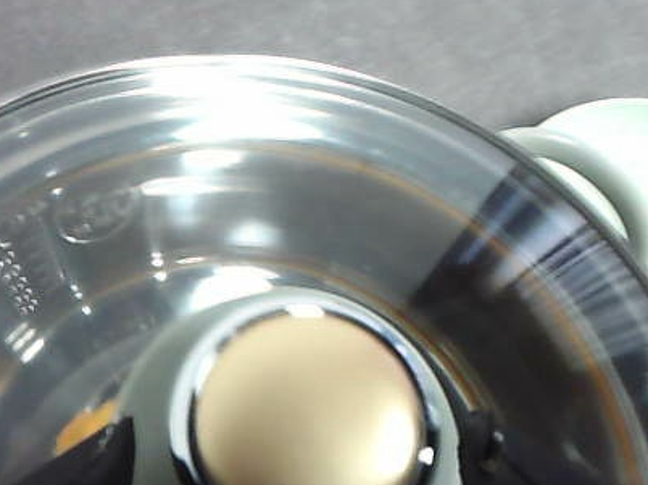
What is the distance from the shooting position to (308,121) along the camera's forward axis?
0.736 ft

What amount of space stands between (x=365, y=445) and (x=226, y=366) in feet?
0.088

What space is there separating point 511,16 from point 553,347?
11.40 inches

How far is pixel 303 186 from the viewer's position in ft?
0.746

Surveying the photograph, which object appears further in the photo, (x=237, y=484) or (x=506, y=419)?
(x=506, y=419)

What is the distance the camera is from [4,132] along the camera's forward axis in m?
0.202

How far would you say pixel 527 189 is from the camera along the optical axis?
8.65 inches

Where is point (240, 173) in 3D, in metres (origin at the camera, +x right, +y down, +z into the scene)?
(-0.025, -0.021, 0.225)

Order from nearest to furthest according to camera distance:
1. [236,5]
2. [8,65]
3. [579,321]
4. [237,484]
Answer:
[237,484], [579,321], [8,65], [236,5]

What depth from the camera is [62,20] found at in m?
0.393

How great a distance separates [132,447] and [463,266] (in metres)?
0.129

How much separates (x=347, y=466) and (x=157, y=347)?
51 millimetres

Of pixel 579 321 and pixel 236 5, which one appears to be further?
pixel 236 5

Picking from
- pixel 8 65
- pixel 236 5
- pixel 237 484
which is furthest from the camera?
pixel 236 5

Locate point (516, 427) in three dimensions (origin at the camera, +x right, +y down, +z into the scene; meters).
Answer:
(0.058, 0.056, 0.219)

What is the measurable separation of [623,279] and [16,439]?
180mm

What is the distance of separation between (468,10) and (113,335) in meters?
0.314

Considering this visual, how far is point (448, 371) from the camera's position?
23.2cm

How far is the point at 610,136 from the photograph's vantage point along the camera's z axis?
1.335 feet

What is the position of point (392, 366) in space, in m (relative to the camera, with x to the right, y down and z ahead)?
(0.012, 0.022, 0.128)

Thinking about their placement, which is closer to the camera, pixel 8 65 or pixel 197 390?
pixel 197 390

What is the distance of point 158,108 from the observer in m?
0.216

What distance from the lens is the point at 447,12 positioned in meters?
0.442
